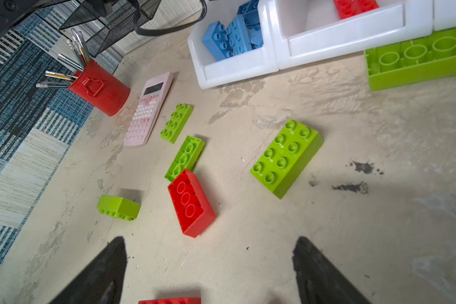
Would a hand coming straight in from the left edge of the frame pass the red block at pixel x=196, y=214's horizontal position before reaching the green lego at pixel x=444, y=54's?
Answer:
yes
To swap the red block at pixel x=196, y=214 and the green lego at pixel x=444, y=54, which way should someone at the camera slide the green lego at pixel x=444, y=54, right or left?
Answer:
left
